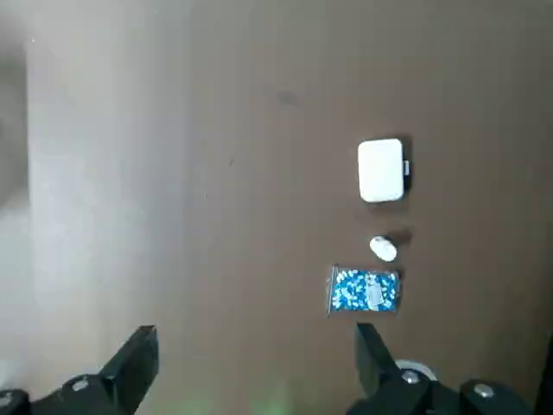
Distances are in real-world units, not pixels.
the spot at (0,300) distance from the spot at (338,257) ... 653 millimeters
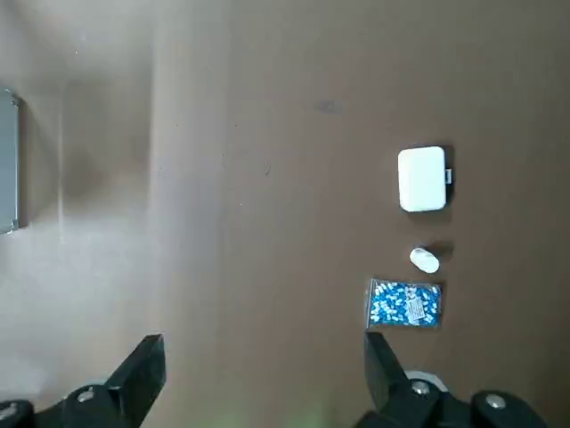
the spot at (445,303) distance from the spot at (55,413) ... 680 millimeters
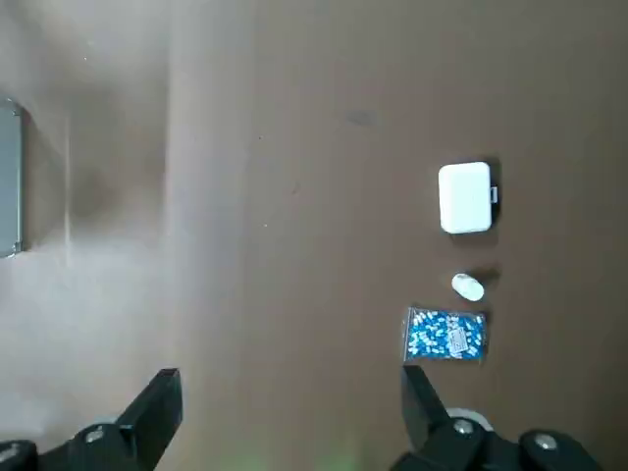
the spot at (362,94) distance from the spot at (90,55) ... 432 millimeters
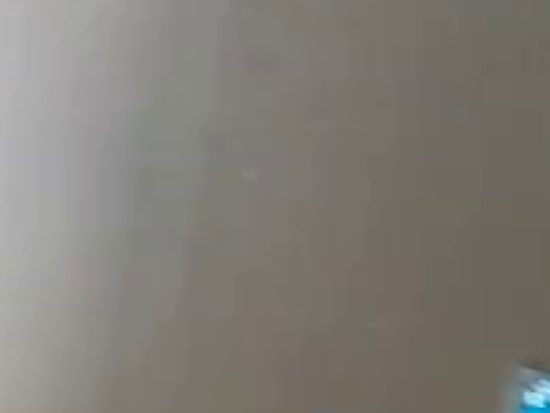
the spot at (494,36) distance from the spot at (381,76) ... 90 millimeters
